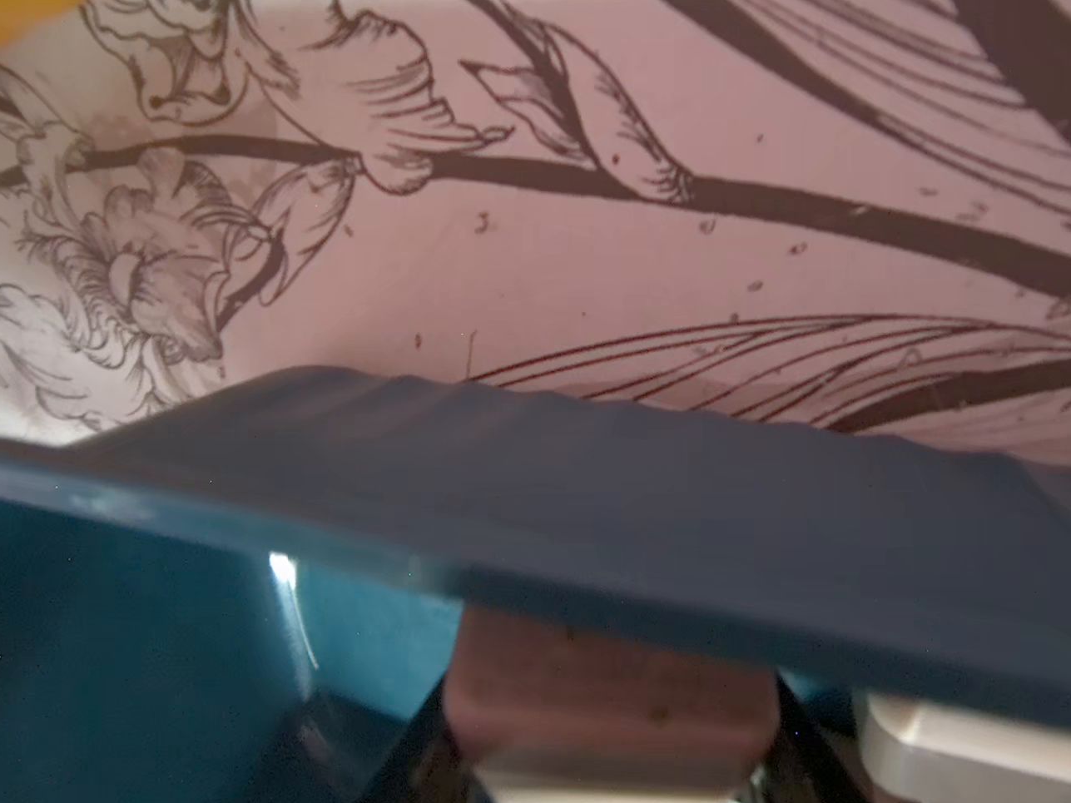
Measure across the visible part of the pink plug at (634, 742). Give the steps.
Actual size ≈ 3.7 cm
Opposite edges: (443, 701), (752, 768)
Apparent size = √((752 - 443)² + (768 - 701)²) = 316 px
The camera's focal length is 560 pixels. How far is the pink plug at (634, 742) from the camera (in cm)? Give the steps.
Depth = focal length · actual size / apparent size = 560 · 3.7 / 316 = 6.6 cm
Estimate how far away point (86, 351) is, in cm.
15.5
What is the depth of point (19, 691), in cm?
10.8
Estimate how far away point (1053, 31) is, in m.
0.081
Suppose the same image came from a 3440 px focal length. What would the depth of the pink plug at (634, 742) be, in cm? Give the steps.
Depth = focal length · actual size / apparent size = 3440 · 3.7 / 316 = 40.3 cm
